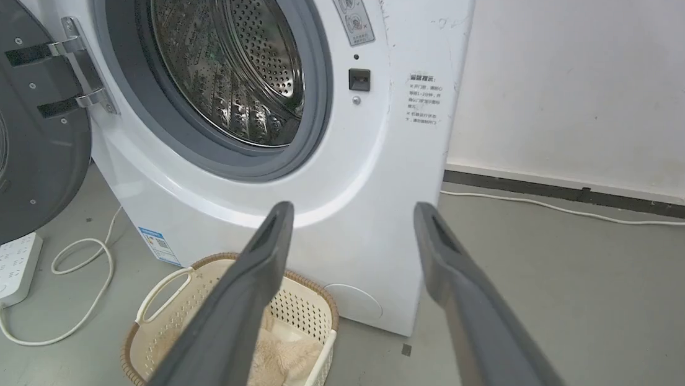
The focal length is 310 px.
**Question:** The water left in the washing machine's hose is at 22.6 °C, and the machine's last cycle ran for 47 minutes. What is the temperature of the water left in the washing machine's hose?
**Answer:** The water left in the hose is at 22.6 °C.

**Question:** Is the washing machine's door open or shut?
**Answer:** The washing machine's door is wide open.

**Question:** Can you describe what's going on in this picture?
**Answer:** A white front-loading washing machine stands on a grey floor near a plain white wall, with a plastic basket holding some light-coloured fabric in front of it. Two dark gripper fingers reach in from the bottom of the view. A white power strip and a loose cable lie on the floor at the left.

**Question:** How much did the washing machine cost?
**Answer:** Can't tell from the photo.

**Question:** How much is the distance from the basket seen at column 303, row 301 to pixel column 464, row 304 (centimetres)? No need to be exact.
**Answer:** 51 cm

